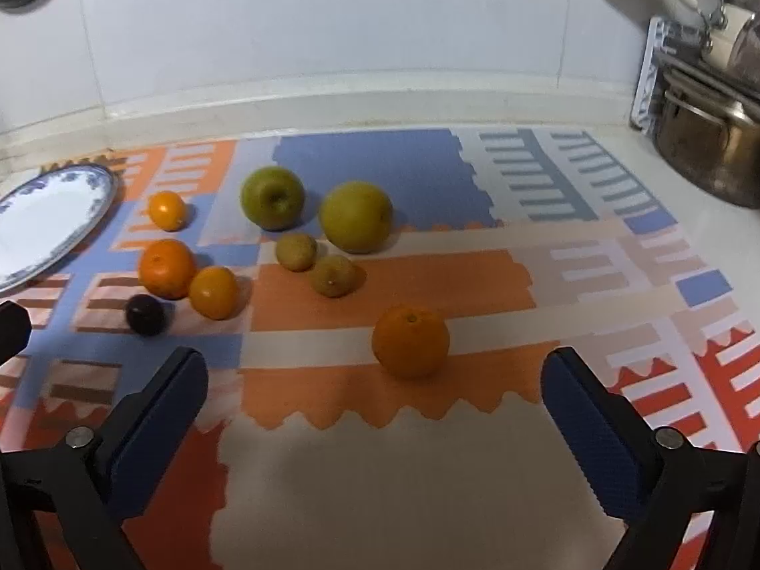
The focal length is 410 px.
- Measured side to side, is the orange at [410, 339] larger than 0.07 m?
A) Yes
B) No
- B
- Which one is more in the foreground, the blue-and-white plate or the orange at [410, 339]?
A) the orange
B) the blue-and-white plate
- A
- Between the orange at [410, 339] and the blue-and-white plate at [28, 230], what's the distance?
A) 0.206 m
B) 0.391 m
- B
